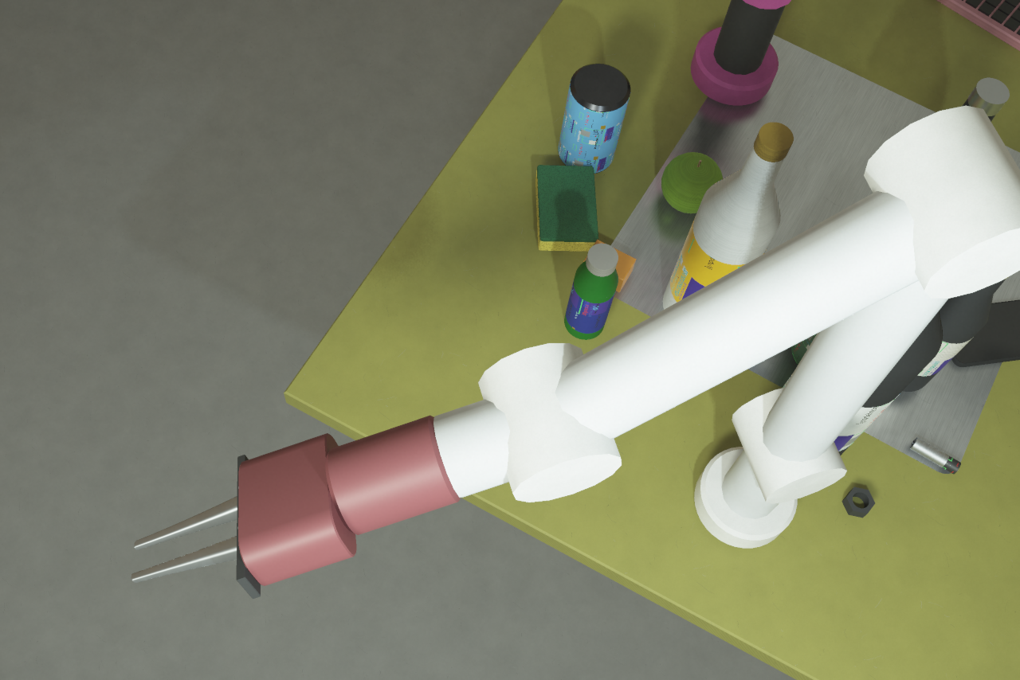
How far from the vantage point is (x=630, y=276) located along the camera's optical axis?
3.976ft

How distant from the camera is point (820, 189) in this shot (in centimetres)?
128.5

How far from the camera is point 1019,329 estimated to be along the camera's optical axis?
120.8 centimetres

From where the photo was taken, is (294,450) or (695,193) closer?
(294,450)

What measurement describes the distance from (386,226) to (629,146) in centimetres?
107.8

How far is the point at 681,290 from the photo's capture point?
3.715 ft

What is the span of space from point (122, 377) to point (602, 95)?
129.8cm

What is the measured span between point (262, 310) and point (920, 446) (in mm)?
1410

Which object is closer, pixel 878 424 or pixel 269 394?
pixel 878 424

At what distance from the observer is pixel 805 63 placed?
1.372 m

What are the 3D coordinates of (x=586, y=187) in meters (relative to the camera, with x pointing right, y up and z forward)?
(0.086, 0.172, 1.231)

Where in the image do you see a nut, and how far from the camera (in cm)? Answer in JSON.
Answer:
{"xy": [864, 497], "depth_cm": 110.6}

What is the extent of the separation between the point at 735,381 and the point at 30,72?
6.249ft

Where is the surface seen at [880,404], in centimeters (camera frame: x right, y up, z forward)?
(33.4, -5.8, 98.5)

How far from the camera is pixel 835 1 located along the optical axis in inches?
56.04

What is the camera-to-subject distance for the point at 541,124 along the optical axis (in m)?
1.298

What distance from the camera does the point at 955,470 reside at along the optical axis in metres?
1.123

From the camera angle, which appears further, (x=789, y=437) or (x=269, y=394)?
(x=269, y=394)
